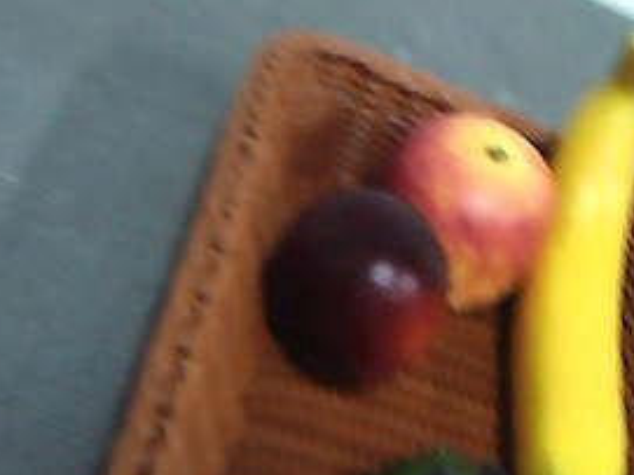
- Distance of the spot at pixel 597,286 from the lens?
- 15.6 in
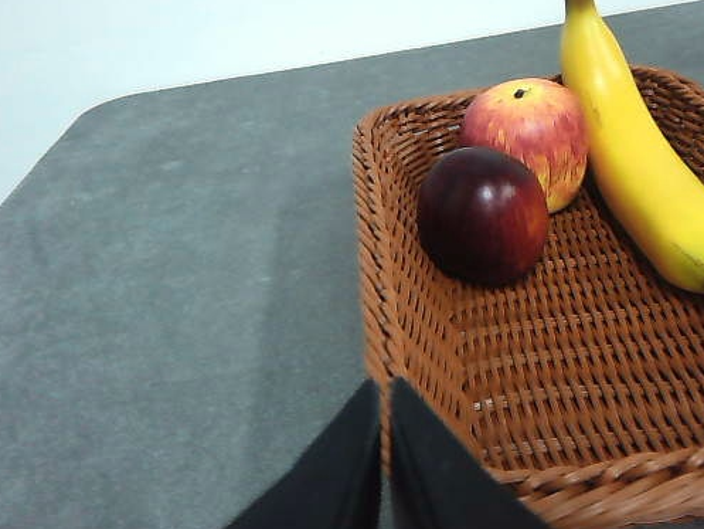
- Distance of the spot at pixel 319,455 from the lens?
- 3.7 in
